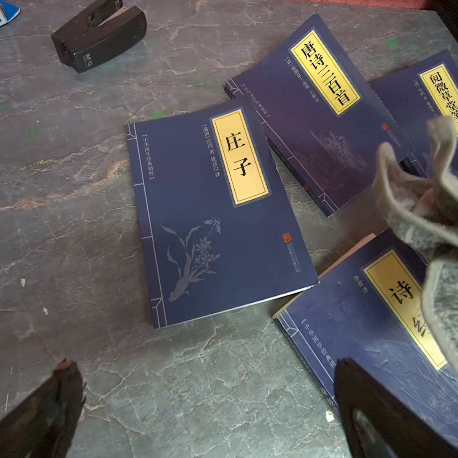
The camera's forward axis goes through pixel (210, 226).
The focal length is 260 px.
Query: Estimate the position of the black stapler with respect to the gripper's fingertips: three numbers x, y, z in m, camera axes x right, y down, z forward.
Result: -0.111, -0.251, 0.183
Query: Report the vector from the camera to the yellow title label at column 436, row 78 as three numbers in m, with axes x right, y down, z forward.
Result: 0.297, -0.180, 0.333
